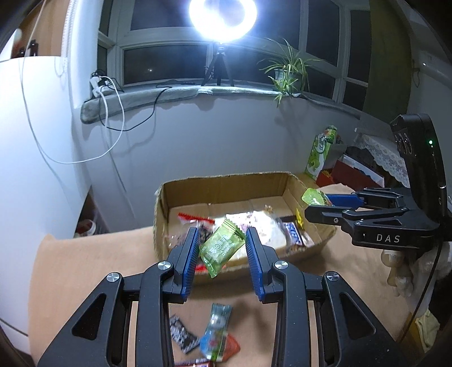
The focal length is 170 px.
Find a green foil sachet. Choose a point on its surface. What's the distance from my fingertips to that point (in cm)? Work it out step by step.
Where the fingertips would meet: pixel (222, 233), depth ~ 13.1 cm
Green foil sachet: pixel (221, 248), depth ~ 11.5 cm
Ahead = object depth - fingertip depth = 11.5 - 13.1 = -1.6 cm
Right of the fingertips ~ -0.1 cm
Down from the fingertips ~ 0.7 cm
Total distance = sqrt(ahead**2 + right**2 + down**2) = sqrt((-1.6)**2 + (-0.1)**2 + 0.7**2) = 1.7 cm
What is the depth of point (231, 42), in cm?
101.2
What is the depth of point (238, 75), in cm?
122.3
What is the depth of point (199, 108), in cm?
57.7
